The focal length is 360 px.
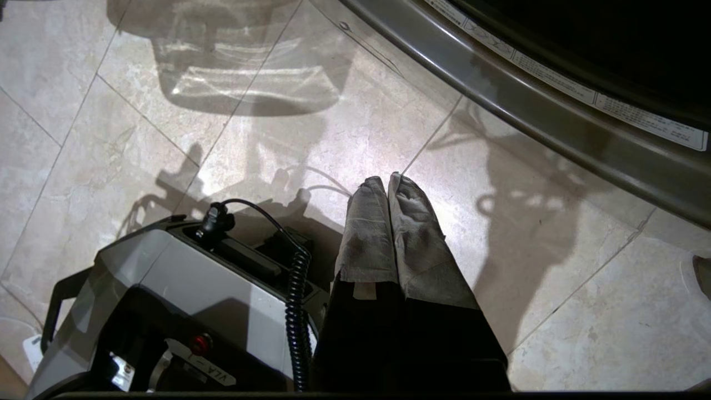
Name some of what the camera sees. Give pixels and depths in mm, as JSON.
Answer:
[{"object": "tiled floor", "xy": [278, 139], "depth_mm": 702}]

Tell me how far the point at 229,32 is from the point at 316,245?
45.2cm

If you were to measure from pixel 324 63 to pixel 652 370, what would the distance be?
0.754 metres

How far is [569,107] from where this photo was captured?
27.7cm

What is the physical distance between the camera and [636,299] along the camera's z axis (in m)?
0.566

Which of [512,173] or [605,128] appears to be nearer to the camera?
[605,128]

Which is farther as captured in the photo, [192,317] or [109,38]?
[109,38]

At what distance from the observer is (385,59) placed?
62.8cm

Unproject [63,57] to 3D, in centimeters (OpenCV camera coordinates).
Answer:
(-69.4, -34.1, 84.3)

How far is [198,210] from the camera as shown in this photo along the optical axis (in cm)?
77.6

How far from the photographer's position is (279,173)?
71.0 cm

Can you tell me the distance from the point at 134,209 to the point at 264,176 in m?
0.359

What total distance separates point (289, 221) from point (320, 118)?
0.210 m

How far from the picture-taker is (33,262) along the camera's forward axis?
98.9 centimetres

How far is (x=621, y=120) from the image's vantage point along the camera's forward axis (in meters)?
0.258

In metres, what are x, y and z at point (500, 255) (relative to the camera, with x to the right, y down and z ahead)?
(0.247, 0.092, 0.614)

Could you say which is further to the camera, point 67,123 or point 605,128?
point 67,123

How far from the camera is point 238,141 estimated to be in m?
0.728
